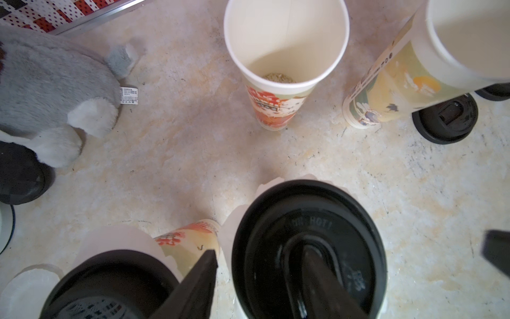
Which side edge of the image is the black lid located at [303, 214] not nearer to than the grey plush dog, right or left? Left
Which way should the wrist shift in the image, left or right, to go from hovering above the cup to hovering above the black lid? Left
If the cup had been mistakenly moved to exactly where the grey plush dog is, which way would it need to go back in the image, right or left? Right
With +z pointing forward from the camera, does the cup have the greater z coordinate compared with the grey plush dog? No
